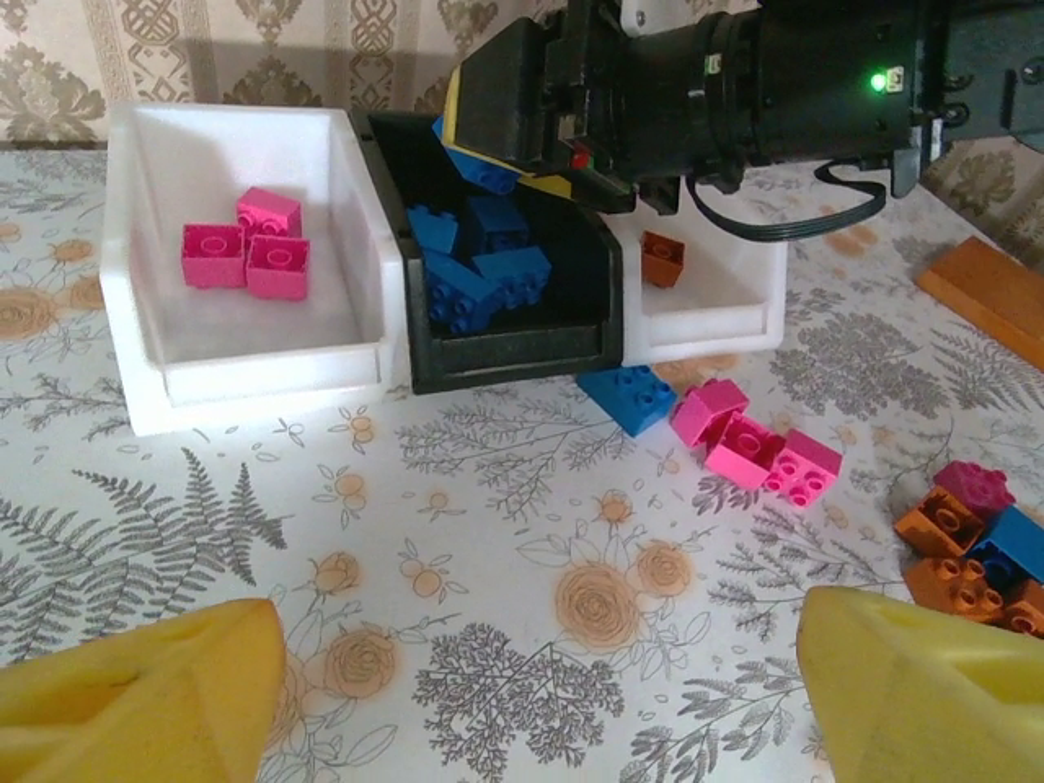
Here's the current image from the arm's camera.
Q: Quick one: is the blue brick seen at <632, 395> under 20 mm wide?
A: no
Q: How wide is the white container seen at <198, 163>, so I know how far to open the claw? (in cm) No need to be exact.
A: 12 cm
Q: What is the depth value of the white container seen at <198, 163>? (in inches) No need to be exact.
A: 14 in
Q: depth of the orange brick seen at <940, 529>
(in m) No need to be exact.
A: 0.34 m
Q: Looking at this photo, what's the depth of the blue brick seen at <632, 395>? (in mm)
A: 357 mm
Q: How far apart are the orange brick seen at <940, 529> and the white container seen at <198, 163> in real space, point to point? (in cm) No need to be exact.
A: 46 cm
